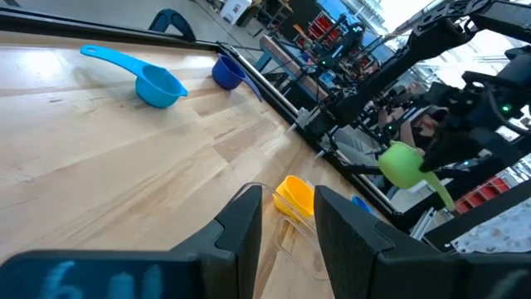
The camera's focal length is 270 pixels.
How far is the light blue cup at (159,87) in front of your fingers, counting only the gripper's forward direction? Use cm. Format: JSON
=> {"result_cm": 27.7}
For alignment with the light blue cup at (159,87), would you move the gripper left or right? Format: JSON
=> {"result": "left"}
